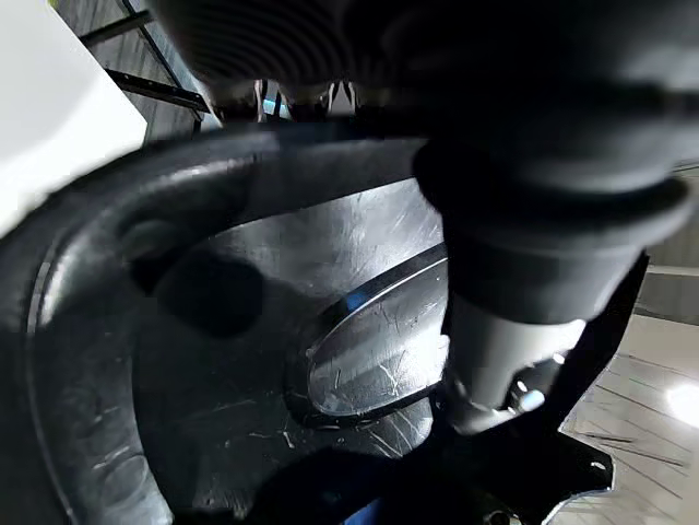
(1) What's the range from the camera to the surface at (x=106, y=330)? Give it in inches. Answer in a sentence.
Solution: The range from the camera to the surface at (x=106, y=330) is 3.3 in.
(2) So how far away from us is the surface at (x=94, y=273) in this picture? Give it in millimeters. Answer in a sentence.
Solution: From the viewpoint of this photo, the surface at (x=94, y=273) is 76 mm away.
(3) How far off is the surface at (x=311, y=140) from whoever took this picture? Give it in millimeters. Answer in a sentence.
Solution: The surface at (x=311, y=140) lies at roughly 82 mm from the camera.
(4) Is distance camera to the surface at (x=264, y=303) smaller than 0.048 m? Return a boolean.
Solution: false
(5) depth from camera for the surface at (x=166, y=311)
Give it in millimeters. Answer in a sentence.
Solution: The estimated depth of the surface at (x=166, y=311) from the camera is 99 mm.
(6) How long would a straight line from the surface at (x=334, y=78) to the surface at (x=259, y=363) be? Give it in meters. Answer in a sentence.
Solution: The Euclidean distance from the surface at (x=334, y=78) to the surface at (x=259, y=363) measures 0.106 m.
